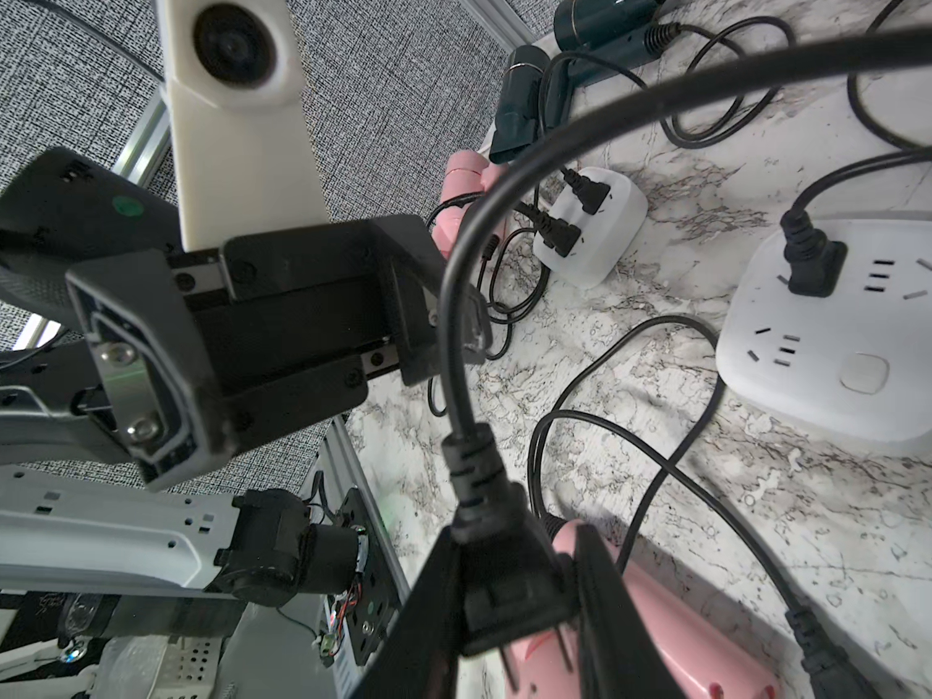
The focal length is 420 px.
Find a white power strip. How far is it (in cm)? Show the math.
Location: (862, 365)
Endpoints: (824, 436), (897, 220)
Size in the image = sqrt((897 - 824)^2 + (436 - 220)^2) = 228 px
Real size: about 10.1 cm
Distance from the camera = focal length * real size / size in the image = 420 * 10.1 / 228 = 18.6 cm
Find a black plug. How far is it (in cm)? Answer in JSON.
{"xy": [813, 254], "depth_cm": 19.4}
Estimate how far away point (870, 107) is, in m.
0.254
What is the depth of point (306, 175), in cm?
14.0
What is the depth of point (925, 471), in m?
0.176
